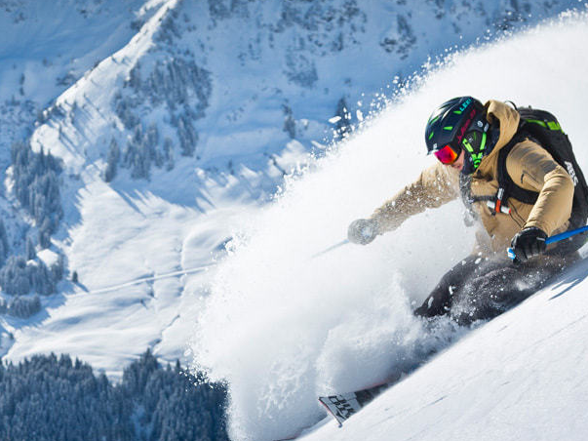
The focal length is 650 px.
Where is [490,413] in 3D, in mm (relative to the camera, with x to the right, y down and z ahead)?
(1278, 1251, 4204)

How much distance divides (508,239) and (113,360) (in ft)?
256

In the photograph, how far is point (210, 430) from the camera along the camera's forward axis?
63775 millimetres

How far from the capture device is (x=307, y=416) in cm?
948

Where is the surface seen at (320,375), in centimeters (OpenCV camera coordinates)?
(40, 229, 964)

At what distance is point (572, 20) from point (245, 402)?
2030 centimetres

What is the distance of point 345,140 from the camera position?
20.4 m

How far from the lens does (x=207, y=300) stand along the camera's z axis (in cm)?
1410

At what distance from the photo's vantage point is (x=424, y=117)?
1914 centimetres

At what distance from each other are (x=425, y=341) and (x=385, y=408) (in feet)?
9.42

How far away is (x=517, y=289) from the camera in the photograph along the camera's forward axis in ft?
27.8

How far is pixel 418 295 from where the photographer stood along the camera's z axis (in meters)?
11.2

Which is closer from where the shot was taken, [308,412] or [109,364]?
[308,412]

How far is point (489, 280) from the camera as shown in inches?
338

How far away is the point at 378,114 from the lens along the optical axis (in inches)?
874

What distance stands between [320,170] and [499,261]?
10.3m

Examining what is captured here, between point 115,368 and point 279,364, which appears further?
point 115,368

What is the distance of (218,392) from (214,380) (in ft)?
192

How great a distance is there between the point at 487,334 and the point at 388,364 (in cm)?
242

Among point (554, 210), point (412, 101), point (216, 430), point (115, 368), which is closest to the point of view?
point (554, 210)

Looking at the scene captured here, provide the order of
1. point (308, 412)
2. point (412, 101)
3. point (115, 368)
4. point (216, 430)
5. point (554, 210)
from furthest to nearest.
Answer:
1. point (115, 368)
2. point (216, 430)
3. point (412, 101)
4. point (308, 412)
5. point (554, 210)

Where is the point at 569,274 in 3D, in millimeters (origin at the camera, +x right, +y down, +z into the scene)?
(3392, 662, 7890)
